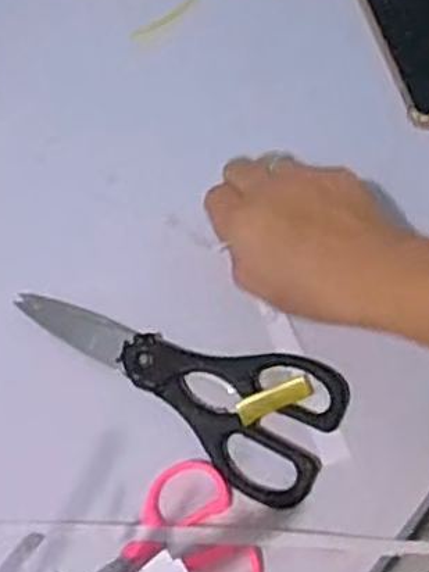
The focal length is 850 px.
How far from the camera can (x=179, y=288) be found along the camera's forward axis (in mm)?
507

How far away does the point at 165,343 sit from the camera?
0.49 m

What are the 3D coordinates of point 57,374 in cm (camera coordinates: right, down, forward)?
(-8.7, 4.8, 49.4)

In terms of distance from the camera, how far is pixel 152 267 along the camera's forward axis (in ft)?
1.69

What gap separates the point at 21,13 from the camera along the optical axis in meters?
0.60

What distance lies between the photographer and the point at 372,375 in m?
0.47

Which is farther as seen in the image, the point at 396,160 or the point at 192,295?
the point at 396,160

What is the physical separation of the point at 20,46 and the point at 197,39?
123 mm

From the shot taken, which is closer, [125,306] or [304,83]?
[125,306]

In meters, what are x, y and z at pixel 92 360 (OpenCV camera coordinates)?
(-0.068, 0.041, 0.493)

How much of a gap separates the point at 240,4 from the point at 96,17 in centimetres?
10.3

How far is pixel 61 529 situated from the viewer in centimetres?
46.3

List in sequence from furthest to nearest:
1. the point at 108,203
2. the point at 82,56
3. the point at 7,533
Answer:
1. the point at 82,56
2. the point at 108,203
3. the point at 7,533

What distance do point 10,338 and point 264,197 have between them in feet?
0.56

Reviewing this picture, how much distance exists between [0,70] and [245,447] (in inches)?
11.93

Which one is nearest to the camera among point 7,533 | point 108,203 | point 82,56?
point 7,533

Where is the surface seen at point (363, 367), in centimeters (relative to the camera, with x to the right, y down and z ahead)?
(8.3, 4.5, 47.7)

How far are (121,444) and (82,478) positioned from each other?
1.04 inches

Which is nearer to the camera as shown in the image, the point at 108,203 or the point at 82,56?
the point at 108,203

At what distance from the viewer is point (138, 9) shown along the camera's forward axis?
59.8cm

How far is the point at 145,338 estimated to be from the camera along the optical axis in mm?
493

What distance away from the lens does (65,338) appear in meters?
0.50

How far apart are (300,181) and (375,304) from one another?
0.273ft
